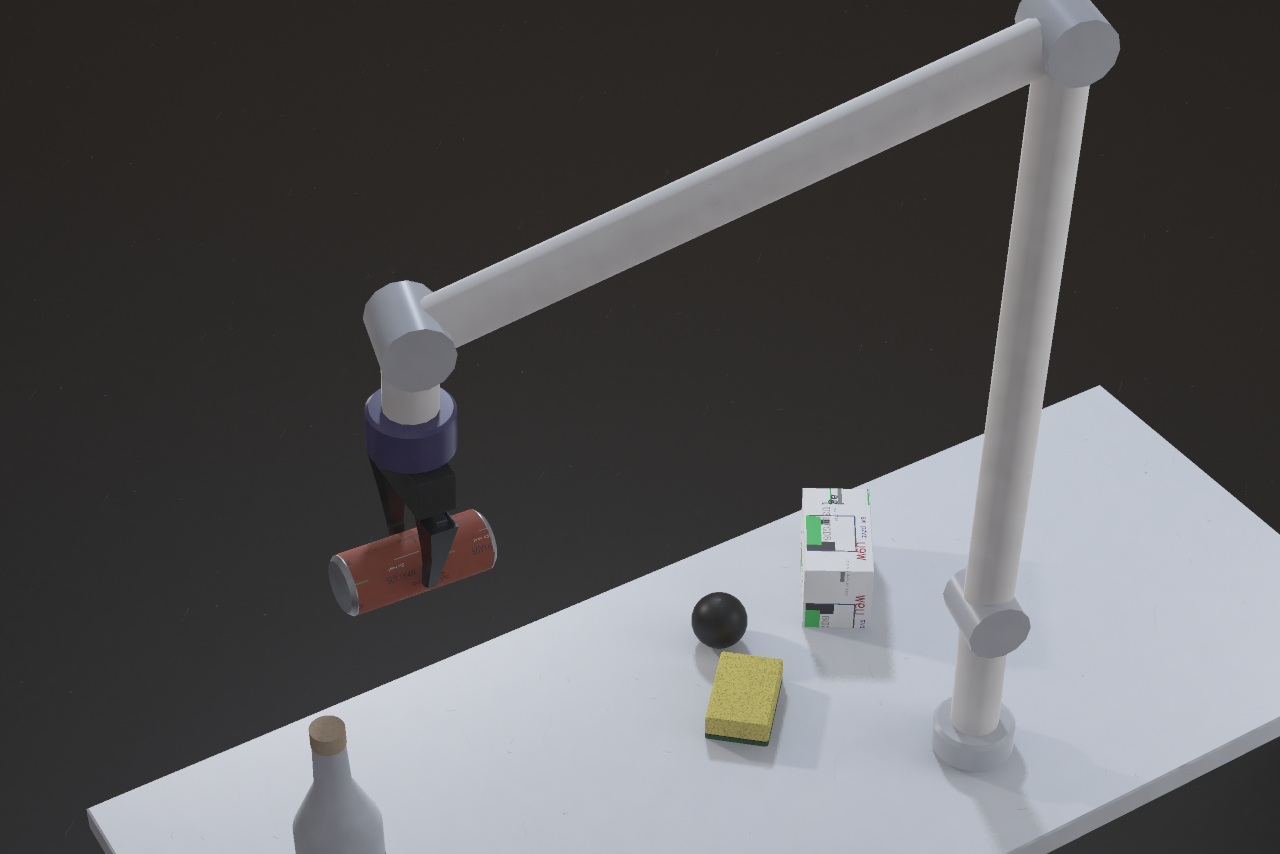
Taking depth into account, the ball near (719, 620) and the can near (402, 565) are 0.5 m apart.
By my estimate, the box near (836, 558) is 2.6 m from the camera.
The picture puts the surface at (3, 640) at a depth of 3.7 m.
